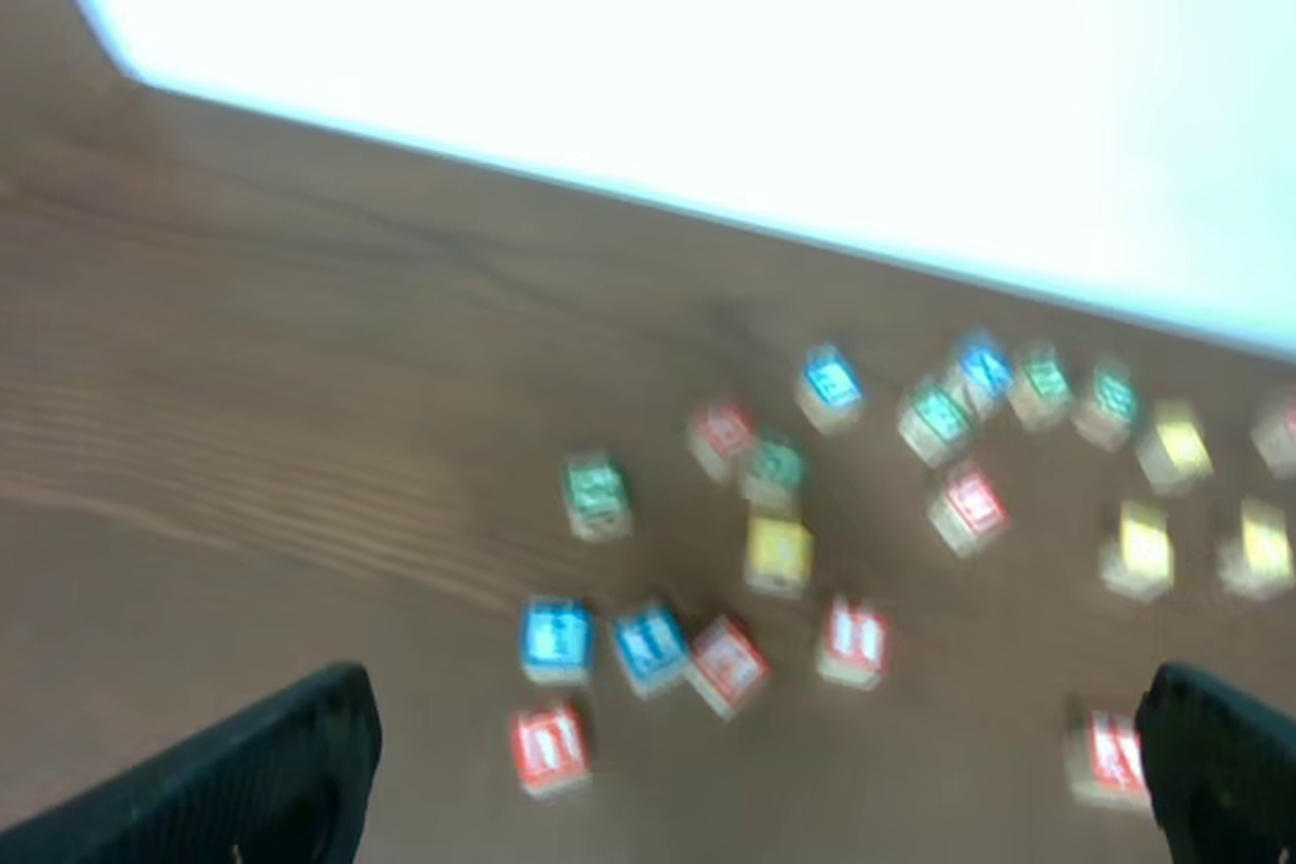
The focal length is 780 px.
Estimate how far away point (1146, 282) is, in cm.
61.8
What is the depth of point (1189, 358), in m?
0.62
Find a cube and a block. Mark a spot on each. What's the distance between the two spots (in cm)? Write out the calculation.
Cube: at (546, 730), depth: about 37.7 cm
Block: at (558, 620), depth: about 40.6 cm
Difference across the image: about 4.7 cm
Depth difference = 40.6 - 37.7 = 2.9 cm
Distance = sqrt(difference across the image^2 + depth difference^2) = sqrt(4.7^2 + 2.9^2) = 5.5 cm
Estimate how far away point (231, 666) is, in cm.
39.9
